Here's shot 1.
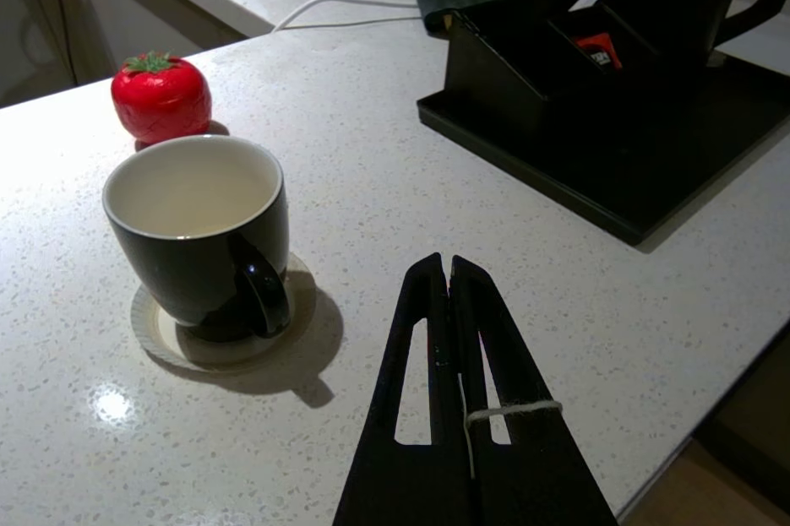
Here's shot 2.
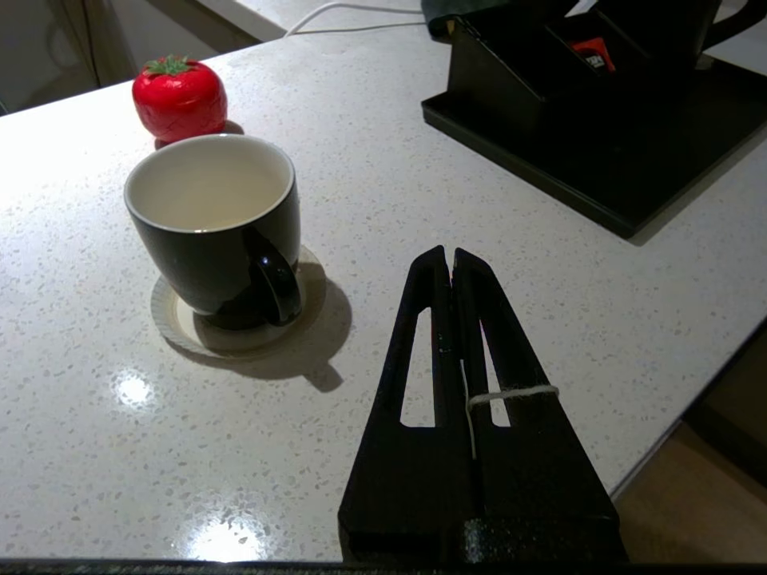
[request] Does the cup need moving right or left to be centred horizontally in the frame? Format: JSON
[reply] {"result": "right"}
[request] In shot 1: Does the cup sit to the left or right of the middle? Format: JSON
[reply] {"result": "left"}
